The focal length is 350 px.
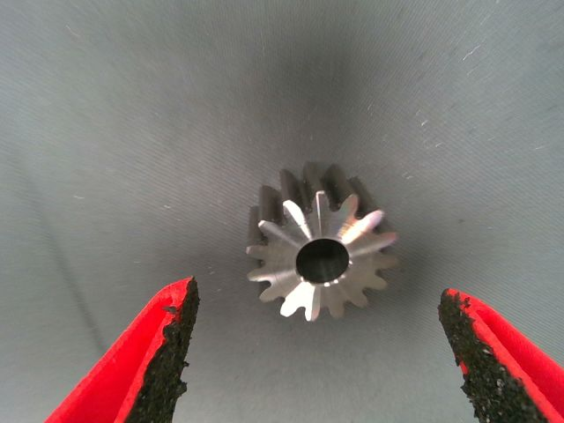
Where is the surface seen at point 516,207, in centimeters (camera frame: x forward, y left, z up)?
(12.0, -8.1, 0.3)

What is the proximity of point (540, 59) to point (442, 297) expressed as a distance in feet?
0.24

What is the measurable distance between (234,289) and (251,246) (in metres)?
0.03

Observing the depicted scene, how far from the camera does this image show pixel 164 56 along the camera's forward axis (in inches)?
3.65

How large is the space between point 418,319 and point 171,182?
110 millimetres

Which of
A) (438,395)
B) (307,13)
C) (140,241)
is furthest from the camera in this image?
(438,395)

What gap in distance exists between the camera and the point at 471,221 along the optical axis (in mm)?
122

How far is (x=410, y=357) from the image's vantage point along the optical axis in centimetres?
15.1

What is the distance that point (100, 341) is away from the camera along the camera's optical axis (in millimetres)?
134

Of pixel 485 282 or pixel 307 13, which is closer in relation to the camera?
pixel 307 13

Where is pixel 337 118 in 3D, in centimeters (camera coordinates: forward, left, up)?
(10.4, -1.5, 2.9)

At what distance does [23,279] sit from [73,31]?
0.280ft

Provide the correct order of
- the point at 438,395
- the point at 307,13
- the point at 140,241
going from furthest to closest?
the point at 438,395 > the point at 140,241 > the point at 307,13

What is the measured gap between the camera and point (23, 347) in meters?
0.13

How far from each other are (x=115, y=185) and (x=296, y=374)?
0.354 ft

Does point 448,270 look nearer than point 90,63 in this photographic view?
No

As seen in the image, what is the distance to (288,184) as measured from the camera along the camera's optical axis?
0.10 meters

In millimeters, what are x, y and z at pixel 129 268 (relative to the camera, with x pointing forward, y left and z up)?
(120, 56, -18)

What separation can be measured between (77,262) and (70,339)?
0.125 ft

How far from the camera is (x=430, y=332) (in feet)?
0.48

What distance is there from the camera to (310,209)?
99 mm

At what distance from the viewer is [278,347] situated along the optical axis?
143 millimetres

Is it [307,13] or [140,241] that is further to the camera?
[140,241]
